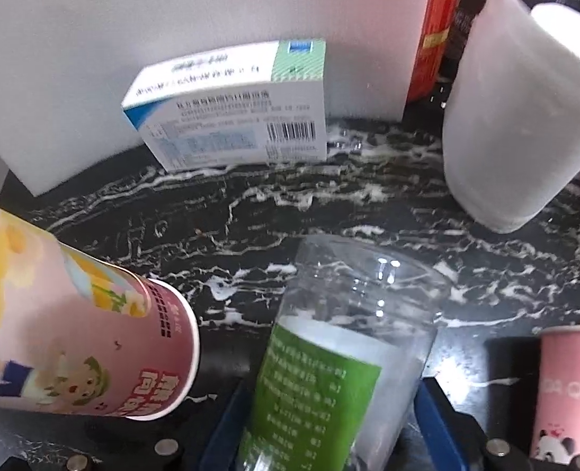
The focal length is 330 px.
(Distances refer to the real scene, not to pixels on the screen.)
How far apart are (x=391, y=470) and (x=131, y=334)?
0.147 m

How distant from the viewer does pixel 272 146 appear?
8.16 inches

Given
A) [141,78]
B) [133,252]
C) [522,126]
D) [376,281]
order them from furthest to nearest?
[133,252], [141,78], [522,126], [376,281]

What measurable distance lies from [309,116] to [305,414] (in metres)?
0.154

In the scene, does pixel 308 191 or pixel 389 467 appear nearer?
pixel 389 467

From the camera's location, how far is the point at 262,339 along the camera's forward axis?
17.4 cm

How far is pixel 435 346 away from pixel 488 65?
0.504 ft

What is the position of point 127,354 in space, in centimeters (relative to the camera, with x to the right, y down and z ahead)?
(-7.1, 4.7, 11.9)

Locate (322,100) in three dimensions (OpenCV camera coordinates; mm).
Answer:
(16, -75, 168)

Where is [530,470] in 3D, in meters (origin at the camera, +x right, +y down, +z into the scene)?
(0.057, 0.054, 0.046)

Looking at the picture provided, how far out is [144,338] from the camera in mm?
132

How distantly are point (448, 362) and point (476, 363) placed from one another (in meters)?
0.017

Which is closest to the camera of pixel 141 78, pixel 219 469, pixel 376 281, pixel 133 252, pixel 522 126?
pixel 219 469

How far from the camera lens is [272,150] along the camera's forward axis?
211 mm

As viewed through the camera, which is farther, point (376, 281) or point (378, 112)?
point (378, 112)

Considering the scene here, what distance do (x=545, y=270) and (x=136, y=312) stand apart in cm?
23.8

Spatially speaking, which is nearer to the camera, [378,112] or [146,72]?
[146,72]

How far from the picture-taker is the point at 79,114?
0.681 feet

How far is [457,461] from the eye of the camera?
0.059m

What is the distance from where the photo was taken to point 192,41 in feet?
0.561

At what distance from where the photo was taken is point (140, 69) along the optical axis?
0.615 feet

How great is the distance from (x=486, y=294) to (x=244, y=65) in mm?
192

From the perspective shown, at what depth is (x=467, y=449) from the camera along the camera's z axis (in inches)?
2.40
